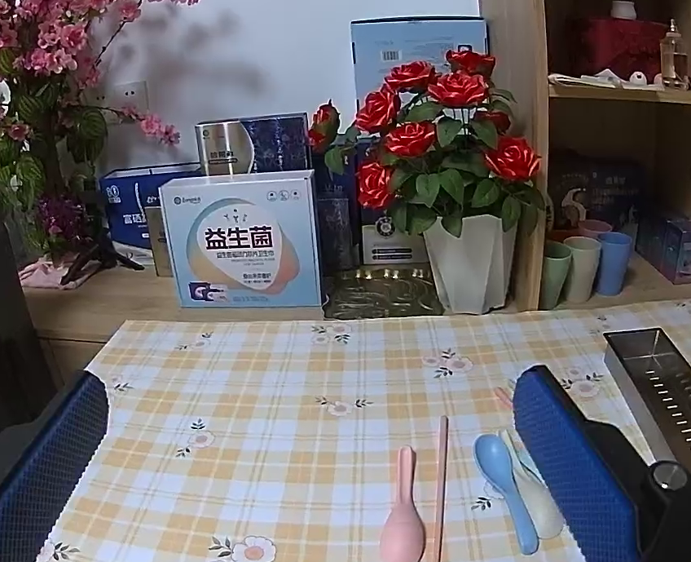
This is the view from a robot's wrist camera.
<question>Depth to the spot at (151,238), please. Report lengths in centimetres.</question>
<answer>102.7 cm</answer>
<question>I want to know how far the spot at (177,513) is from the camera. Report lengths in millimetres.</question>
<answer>432 mm</answer>
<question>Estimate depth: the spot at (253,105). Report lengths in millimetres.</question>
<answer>1039 mm</answer>
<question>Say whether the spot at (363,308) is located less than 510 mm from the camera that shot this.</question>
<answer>no</answer>
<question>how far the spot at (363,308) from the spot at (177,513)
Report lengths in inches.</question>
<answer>20.4 in</answer>
